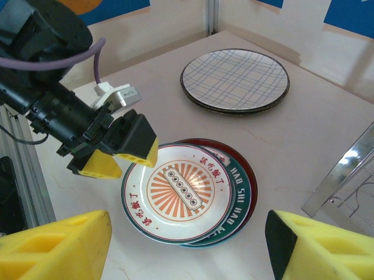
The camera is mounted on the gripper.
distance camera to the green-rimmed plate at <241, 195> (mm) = 368
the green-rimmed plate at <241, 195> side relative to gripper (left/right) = right
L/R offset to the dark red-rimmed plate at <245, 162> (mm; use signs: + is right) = 102
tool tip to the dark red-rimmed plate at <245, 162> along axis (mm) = 281
